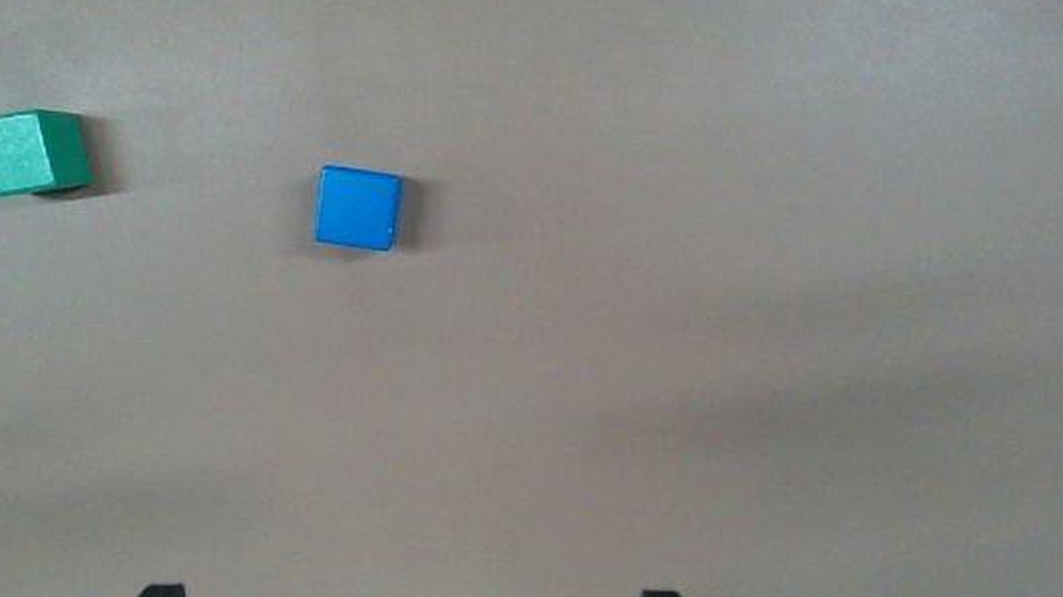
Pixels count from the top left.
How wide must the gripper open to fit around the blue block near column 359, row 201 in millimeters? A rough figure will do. The width of the blue block near column 359, row 201 is 52 mm.
